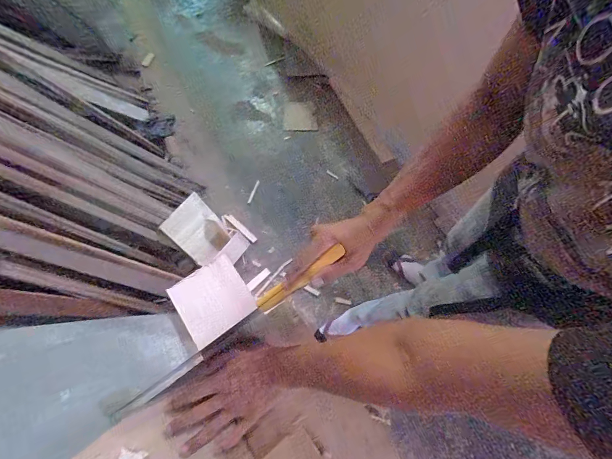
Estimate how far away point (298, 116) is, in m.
1.604
